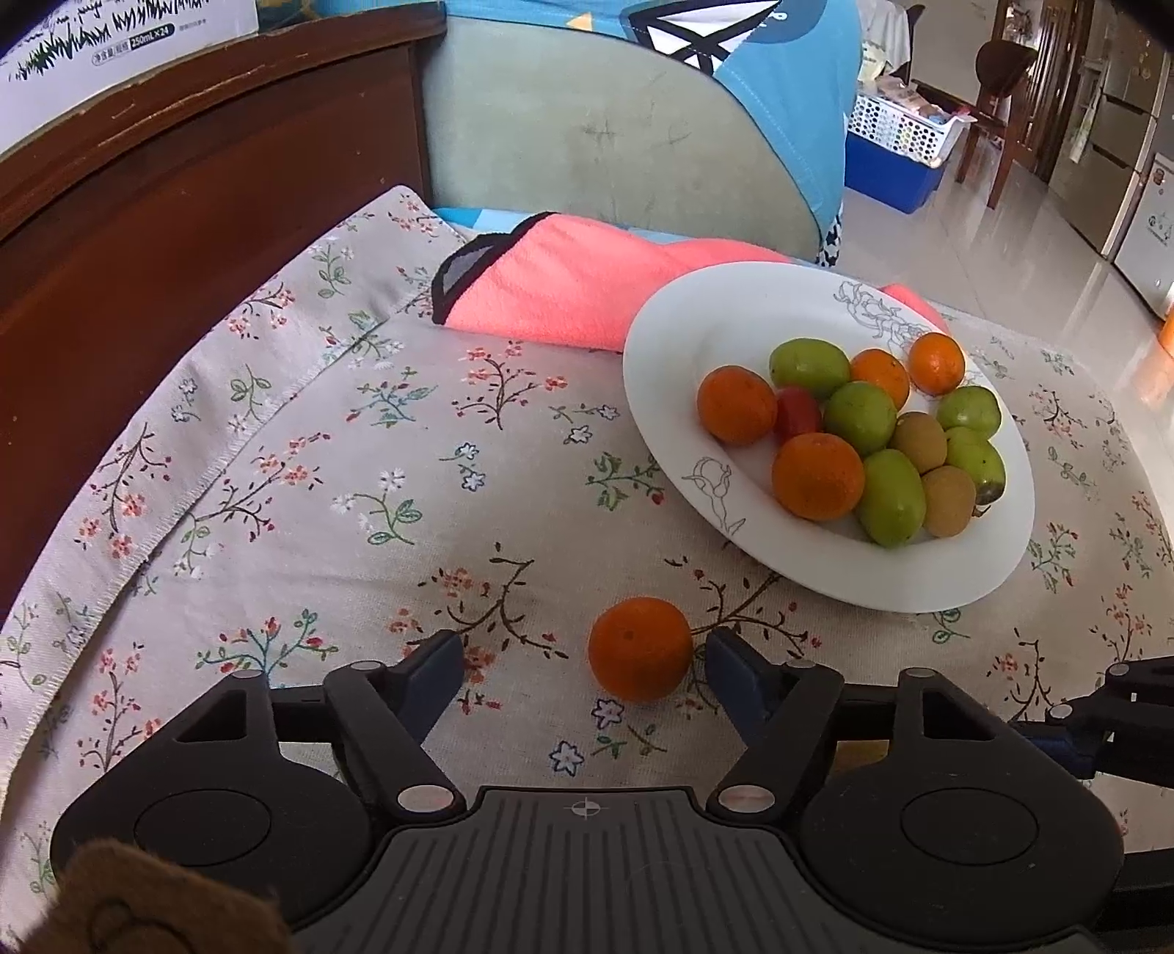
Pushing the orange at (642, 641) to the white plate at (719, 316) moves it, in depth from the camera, farther
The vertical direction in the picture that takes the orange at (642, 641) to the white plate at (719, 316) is up.
